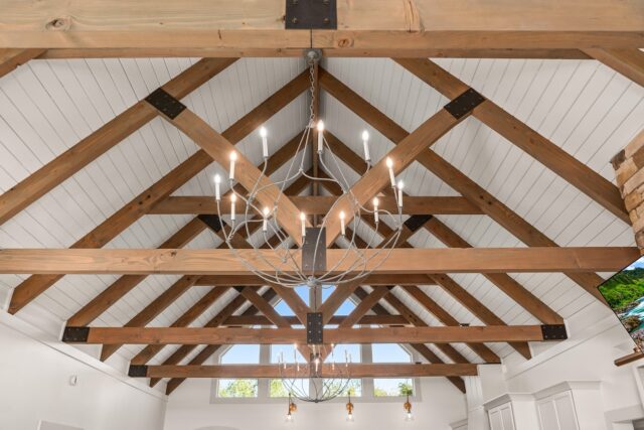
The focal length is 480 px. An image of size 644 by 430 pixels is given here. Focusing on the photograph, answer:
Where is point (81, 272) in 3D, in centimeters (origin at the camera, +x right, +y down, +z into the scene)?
(-188, 45, 375)

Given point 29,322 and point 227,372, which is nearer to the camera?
point 29,322

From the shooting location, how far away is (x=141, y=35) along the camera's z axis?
1.72 m

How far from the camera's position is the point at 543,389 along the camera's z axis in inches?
235

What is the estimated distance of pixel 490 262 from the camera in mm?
3795

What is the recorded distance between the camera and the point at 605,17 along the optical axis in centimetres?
174

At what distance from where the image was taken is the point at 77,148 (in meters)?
4.04

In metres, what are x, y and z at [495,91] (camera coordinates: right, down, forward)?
(1.54, -1.10, 4.28)

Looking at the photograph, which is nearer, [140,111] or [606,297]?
[606,297]

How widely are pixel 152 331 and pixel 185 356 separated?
3.80 m

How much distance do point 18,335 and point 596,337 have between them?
6111 millimetres

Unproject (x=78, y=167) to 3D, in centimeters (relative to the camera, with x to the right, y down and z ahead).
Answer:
(-204, -40, 405)

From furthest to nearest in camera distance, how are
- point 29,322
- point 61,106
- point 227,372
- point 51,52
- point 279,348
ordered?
point 279,348 → point 227,372 → point 29,322 → point 61,106 → point 51,52

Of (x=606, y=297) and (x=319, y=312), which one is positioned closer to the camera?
(x=606, y=297)

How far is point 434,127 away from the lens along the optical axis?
4.29m

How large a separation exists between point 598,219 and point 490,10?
10.8 ft

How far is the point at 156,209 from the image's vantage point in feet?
17.6

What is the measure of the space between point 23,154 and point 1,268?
2.91 ft

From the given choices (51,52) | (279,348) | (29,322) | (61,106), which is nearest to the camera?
(51,52)

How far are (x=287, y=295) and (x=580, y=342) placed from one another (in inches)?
143

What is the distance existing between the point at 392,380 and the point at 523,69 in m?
7.75

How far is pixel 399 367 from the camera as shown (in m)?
8.23

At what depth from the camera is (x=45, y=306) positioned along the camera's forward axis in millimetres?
5359
